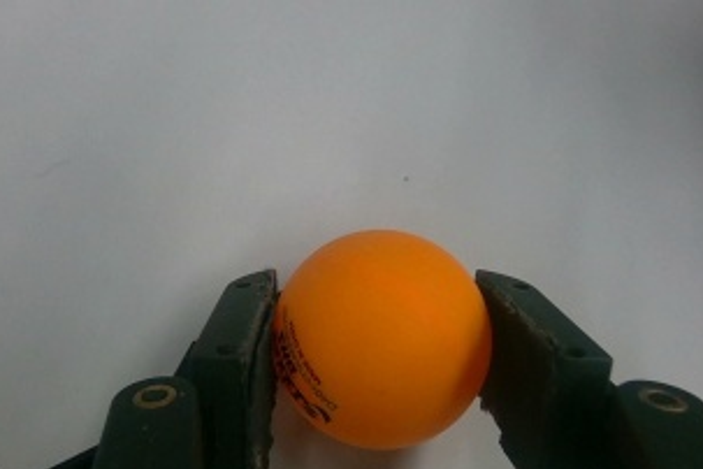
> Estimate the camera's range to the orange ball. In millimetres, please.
70 millimeters
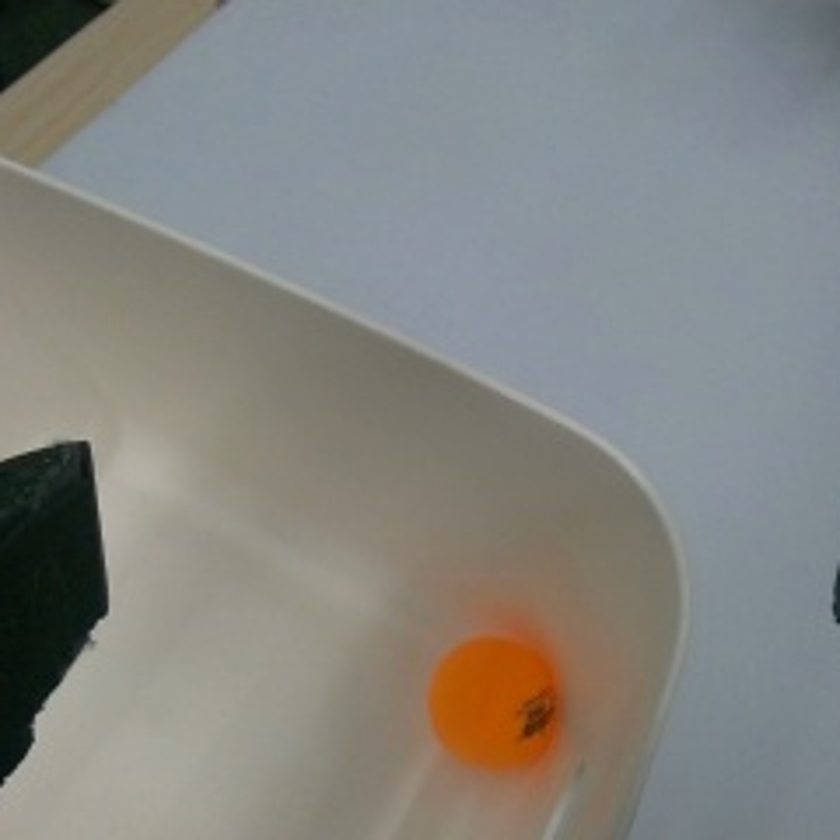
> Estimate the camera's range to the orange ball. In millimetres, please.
251 millimeters
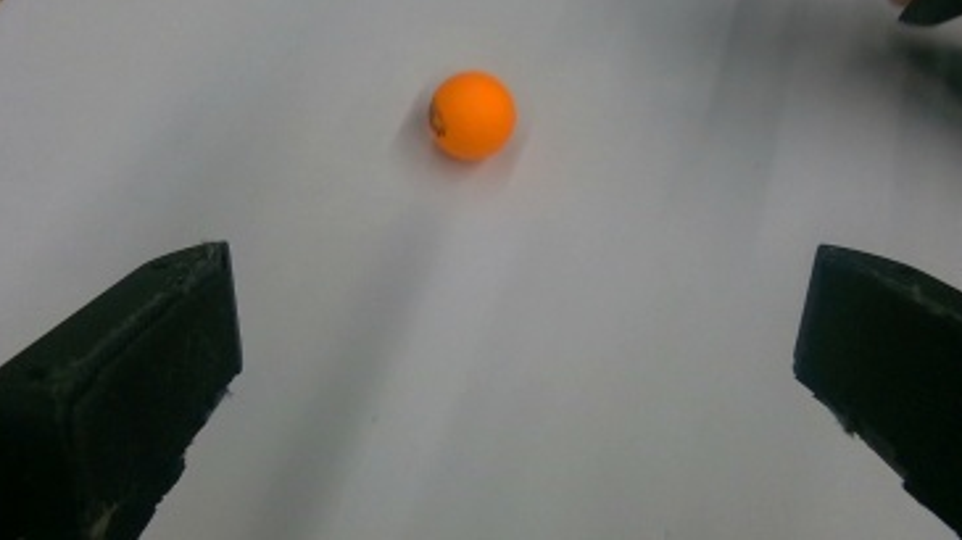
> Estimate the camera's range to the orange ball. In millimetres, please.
251 millimeters
